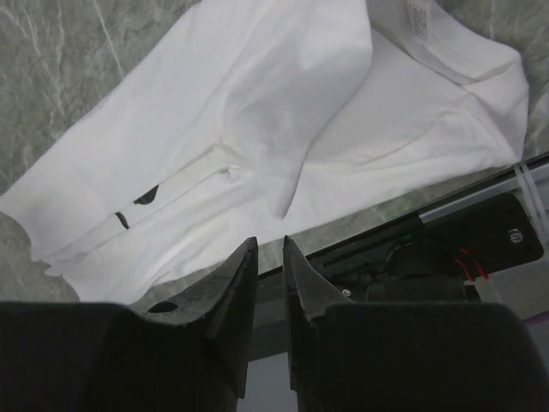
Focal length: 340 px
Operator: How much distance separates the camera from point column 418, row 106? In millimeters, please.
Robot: around 286mm
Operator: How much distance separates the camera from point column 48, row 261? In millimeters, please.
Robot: around 564mm
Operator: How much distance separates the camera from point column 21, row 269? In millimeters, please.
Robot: around 607mm
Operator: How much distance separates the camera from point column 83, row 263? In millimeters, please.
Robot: around 536mm
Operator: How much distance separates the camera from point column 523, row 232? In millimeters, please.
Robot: around 296mm
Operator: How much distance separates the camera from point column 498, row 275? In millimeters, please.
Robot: around 323mm
